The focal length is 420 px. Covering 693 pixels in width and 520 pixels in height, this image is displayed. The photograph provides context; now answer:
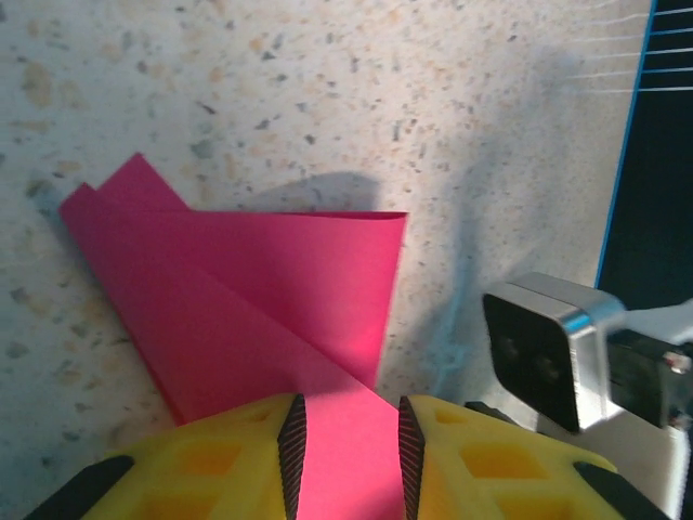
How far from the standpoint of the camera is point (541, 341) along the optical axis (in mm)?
130

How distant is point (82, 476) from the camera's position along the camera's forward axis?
58 millimetres

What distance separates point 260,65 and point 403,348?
106 millimetres

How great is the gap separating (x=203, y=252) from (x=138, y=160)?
0.060 ft

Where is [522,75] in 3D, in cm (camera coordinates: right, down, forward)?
(7.7, -8.1, 18.4)

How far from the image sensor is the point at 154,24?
0.217ft

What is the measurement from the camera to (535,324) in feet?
0.428

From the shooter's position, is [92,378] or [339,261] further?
[339,261]

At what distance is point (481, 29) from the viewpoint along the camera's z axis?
0.147m

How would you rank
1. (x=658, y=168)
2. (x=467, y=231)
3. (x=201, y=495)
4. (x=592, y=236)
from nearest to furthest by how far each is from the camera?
(x=201, y=495)
(x=467, y=231)
(x=592, y=236)
(x=658, y=168)

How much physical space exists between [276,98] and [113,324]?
2.11 inches

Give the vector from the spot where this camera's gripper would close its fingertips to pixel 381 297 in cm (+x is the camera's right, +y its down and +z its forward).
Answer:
(0.8, -2.4, 2.0)

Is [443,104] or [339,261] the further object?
[443,104]

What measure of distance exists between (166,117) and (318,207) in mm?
42

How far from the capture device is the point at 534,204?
23.4 centimetres

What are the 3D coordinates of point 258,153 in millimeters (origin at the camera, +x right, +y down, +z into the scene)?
(-18, -22, 87)

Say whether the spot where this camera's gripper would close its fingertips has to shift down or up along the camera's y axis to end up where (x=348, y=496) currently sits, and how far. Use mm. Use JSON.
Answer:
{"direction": "down", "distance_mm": 37}

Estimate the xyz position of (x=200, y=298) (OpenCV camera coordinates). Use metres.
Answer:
(-0.026, 0.007, 0.076)

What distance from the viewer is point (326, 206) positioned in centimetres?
10.6

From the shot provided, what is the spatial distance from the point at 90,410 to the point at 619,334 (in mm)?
131

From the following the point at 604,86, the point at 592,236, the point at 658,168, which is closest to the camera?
the point at 604,86

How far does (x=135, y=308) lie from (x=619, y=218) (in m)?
0.571

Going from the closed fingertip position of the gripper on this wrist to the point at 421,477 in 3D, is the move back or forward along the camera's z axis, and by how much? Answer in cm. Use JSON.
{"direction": "back", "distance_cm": 2.4}

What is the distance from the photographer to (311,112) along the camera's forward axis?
0.312ft

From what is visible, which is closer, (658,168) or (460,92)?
(460,92)

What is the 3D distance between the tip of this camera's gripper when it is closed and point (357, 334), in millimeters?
23

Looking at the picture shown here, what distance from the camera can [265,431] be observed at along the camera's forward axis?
0.071 m
